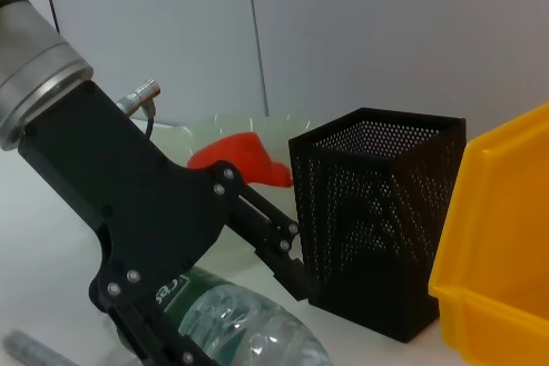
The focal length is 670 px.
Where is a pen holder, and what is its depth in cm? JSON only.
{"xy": [375, 213], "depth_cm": 35.7}
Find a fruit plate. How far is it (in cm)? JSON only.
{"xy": [282, 126], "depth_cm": 62.0}
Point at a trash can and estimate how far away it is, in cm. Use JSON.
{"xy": [505, 245], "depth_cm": 32.4}
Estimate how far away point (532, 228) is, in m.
0.34
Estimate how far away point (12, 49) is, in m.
0.27
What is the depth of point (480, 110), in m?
0.54
